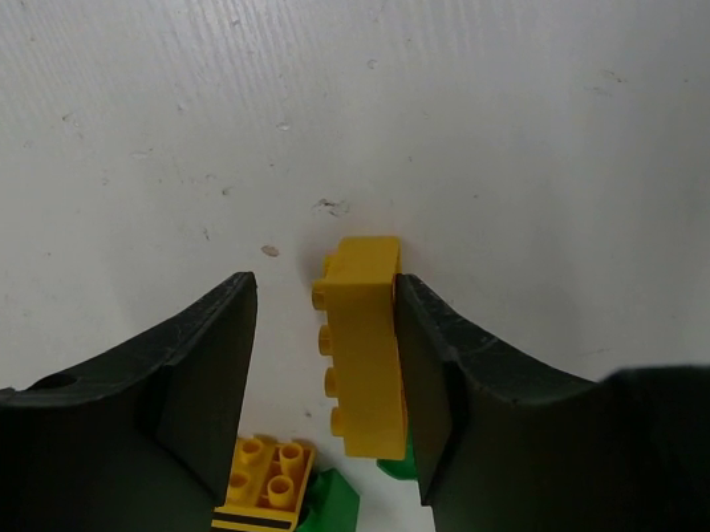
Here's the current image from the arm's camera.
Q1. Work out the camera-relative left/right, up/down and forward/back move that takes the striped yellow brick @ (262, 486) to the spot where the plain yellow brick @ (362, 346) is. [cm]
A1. 3.5 cm right, 6.1 cm up and 4.2 cm back.

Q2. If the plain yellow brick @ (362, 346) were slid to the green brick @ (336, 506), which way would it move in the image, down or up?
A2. Down.

